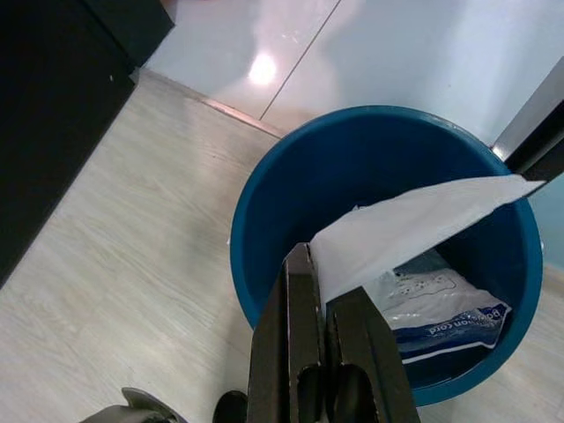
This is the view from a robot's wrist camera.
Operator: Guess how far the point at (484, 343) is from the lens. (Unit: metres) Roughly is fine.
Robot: around 0.31 metres
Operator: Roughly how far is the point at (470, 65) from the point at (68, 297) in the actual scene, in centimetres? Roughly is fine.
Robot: around 93 centimetres
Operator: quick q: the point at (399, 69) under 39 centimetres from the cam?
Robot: no
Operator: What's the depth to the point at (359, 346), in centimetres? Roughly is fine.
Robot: around 7 centimetres
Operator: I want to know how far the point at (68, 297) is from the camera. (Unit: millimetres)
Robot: around 727 millimetres
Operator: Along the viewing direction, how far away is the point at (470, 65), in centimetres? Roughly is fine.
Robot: around 71 centimetres
